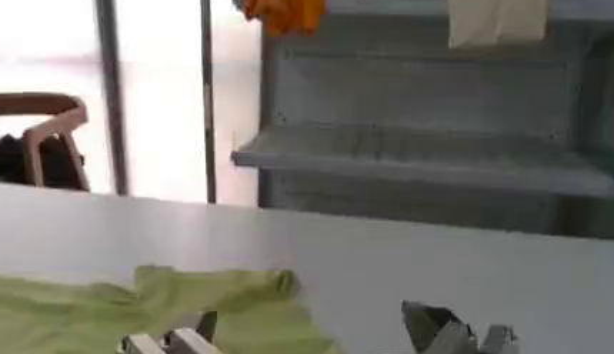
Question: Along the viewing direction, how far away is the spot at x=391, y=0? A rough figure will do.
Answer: 41 in from the camera.

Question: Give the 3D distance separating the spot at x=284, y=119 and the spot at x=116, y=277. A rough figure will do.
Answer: I get 44 in.

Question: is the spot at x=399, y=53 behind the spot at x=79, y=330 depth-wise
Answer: Yes

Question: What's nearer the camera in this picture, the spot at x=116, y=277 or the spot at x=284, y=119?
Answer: Pretty sure it's the spot at x=116, y=277.

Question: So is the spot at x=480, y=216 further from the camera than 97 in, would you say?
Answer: No

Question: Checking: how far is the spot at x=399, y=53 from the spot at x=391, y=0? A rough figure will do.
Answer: My estimate is 15 in.

